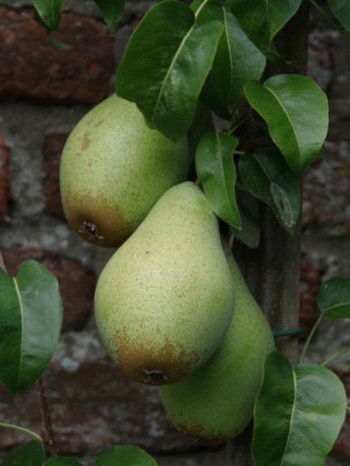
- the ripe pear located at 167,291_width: 7.5 cm
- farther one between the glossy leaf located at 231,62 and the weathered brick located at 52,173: the weathered brick
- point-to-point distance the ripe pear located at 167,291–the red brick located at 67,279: 30.1 cm
